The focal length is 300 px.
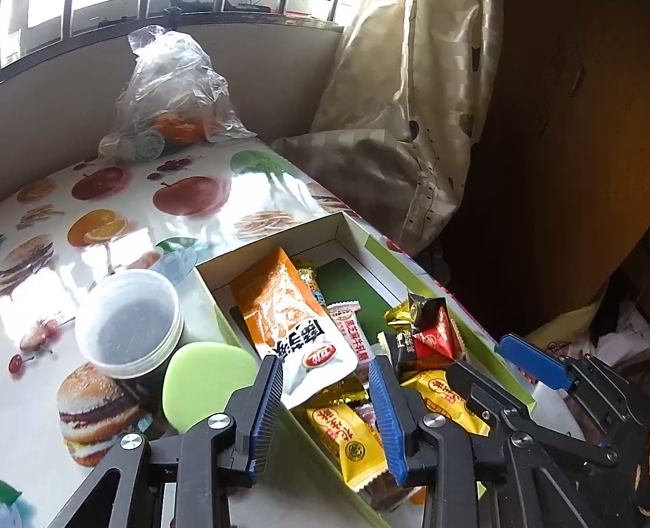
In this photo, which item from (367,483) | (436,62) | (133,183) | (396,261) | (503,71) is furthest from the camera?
(503,71)

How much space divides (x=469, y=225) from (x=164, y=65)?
2.891ft

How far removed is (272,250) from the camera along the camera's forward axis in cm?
24.8

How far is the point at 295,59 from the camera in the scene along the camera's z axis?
21.49 inches

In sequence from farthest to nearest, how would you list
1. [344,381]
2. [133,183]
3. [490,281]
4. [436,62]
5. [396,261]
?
1. [490,281]
2. [436,62]
3. [133,183]
4. [396,261]
5. [344,381]

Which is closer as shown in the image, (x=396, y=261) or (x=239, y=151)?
(x=396, y=261)

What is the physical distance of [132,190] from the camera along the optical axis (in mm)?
313

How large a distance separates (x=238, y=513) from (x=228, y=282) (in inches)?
6.83

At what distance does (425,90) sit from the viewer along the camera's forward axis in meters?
0.499

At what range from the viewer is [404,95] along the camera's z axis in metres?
0.518

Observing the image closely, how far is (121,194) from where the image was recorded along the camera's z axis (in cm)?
30.7

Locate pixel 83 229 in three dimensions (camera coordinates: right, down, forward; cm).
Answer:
(-27.1, -4.6, 25.4)

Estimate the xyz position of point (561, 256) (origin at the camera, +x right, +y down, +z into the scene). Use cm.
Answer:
(68.4, -3.7, 66.8)

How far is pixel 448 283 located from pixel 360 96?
616mm

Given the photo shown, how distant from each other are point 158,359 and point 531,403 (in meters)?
0.260

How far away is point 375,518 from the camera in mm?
117

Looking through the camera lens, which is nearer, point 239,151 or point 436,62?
point 239,151

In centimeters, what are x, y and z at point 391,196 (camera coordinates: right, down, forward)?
(13.8, -14.2, 60.1)

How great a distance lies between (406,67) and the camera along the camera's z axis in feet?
1.555

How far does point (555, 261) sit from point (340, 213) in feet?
2.550

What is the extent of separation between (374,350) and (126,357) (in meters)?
0.170

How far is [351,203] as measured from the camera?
23.79 inches

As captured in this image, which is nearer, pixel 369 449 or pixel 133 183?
pixel 369 449
